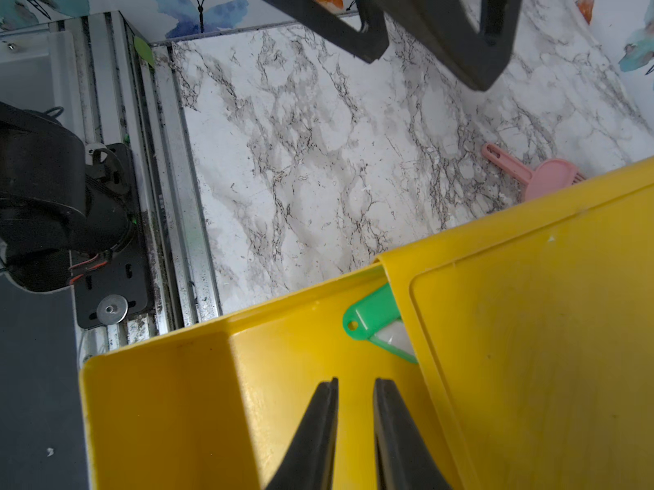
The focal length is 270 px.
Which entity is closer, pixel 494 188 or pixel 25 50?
pixel 494 188

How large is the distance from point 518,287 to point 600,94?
543 millimetres

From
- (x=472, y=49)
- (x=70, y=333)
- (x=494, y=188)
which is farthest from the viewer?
(x=494, y=188)

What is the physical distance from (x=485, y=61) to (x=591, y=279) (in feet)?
0.341

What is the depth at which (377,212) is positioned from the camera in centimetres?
35.6

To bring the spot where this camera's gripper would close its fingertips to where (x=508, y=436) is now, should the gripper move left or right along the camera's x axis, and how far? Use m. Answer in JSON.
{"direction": "right", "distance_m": 0.062}

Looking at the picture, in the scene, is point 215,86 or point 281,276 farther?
point 215,86

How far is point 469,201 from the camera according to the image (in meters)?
0.364

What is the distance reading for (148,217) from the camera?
34.7 centimetres

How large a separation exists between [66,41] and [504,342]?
0.595 m

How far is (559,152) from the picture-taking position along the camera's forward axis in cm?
38.8

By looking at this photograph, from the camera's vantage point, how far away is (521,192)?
36.9 cm

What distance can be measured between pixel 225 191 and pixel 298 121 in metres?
0.134

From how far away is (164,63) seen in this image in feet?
1.393

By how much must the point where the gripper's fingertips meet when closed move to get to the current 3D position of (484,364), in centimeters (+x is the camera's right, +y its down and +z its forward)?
(5.6, -0.5, 1.1)

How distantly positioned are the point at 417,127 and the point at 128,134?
0.388 m

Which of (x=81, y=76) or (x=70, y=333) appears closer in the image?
(x=70, y=333)

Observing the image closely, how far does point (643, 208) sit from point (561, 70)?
1.526 ft

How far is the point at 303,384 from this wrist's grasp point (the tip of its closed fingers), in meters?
0.120

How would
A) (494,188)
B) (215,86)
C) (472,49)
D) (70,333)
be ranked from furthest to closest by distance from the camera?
(215,86)
(494,188)
(70,333)
(472,49)

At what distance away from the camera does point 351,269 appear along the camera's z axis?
13.29 inches

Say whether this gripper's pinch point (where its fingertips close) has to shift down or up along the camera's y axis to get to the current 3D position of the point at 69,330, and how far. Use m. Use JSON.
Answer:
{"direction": "down", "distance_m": 0.033}

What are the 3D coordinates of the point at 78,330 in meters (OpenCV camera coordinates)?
(-0.258, 0.084, 0.309)

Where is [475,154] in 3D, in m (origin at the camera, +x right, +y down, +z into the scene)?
(0.217, -0.122, 0.382)

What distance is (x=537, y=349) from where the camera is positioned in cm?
10.8

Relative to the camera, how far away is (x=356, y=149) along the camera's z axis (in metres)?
0.378

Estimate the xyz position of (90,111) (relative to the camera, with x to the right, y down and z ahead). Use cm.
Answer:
(-30.1, -16.1, 37.8)
